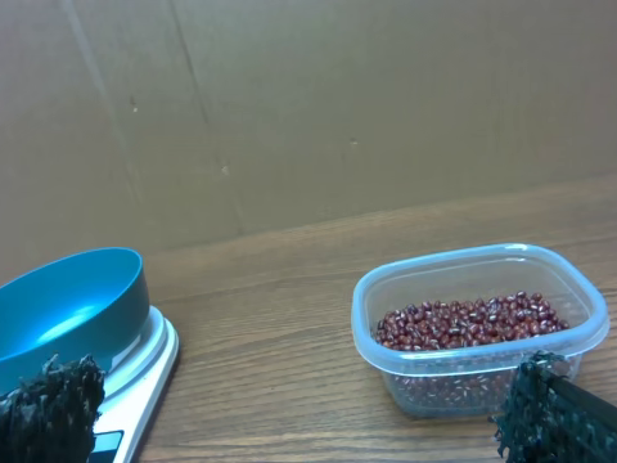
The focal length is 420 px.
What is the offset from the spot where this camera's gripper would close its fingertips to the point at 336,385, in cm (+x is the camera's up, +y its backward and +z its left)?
(-9.1, -24.5, -2.3)

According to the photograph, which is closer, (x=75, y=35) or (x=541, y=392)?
(x=541, y=392)

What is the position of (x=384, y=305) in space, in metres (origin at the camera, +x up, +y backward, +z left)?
(-0.061, -0.344, -0.063)

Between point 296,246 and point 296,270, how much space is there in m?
0.067

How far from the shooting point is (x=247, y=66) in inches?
21.43

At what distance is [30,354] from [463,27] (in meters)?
0.555

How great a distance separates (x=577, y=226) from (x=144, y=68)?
0.572 meters

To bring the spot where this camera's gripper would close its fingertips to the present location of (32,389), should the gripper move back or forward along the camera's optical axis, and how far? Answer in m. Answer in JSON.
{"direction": "back", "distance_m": 0.020}

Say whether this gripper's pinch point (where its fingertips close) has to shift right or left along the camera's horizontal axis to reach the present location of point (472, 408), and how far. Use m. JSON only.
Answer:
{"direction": "right", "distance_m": 0.109}

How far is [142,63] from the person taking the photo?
55.2 cm

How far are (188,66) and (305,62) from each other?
155 millimetres

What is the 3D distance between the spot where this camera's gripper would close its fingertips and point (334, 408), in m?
0.247

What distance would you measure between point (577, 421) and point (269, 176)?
1.831 feet

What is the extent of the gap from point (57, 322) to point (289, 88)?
388mm

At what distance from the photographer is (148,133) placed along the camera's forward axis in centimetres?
59.3

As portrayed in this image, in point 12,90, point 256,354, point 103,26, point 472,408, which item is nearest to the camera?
point 472,408

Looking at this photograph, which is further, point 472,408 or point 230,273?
point 230,273

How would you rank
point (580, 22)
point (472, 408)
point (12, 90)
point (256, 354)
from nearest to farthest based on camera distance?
1. point (472, 408)
2. point (256, 354)
3. point (580, 22)
4. point (12, 90)

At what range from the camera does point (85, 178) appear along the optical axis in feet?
2.069

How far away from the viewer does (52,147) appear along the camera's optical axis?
61.2cm

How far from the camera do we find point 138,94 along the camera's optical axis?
0.570 metres

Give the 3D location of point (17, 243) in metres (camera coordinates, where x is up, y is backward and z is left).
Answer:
(-0.020, -0.691, 0.485)

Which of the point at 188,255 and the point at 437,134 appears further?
the point at 188,255

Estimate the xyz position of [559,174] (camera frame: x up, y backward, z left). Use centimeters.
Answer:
(8.0, -57.9, -35.1)

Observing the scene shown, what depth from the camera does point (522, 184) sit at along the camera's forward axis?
589 mm

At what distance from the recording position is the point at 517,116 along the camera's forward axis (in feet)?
1.799

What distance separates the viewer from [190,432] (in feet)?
1.080
